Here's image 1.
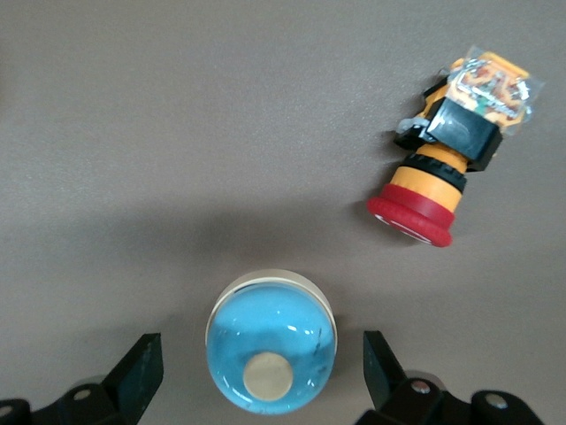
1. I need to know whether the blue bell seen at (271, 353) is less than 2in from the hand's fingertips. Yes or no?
yes
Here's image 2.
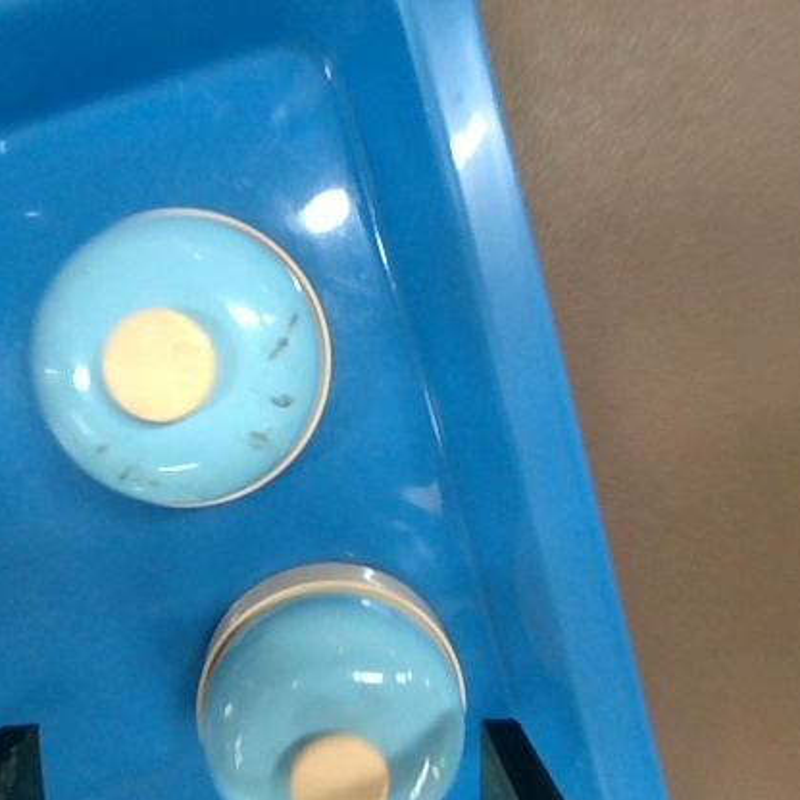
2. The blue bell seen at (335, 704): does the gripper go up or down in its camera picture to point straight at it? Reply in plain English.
In the gripper's camera frame, the direction toward the blue bell seen at (335, 704) is up.
